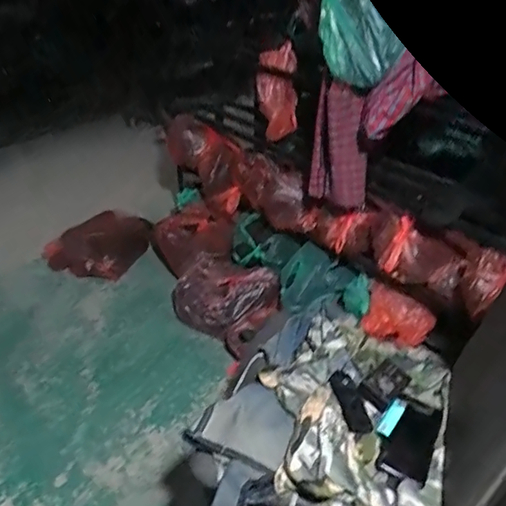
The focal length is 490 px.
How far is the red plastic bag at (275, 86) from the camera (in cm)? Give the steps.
Endpoints: (276, 48), (277, 140)
Real span ≈ 28.3 cm
Span in pixels = √((277 − 276)² + (140 − 48)²) = 92 px
Depth = focal length × real span ÷ span in pixels = 490 × 28.3 ÷ 92 = 150.7 cm
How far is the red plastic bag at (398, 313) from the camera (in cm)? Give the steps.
Endpoints: (370, 291), (435, 324)
Real span ≈ 21.4 cm
Span in pixels = √((435 − 370)² + (324 − 291)²) = 73 px
Depth = focal length × real span ÷ span in pixels = 490 × 21.4 ÷ 73 = 143.6 cm
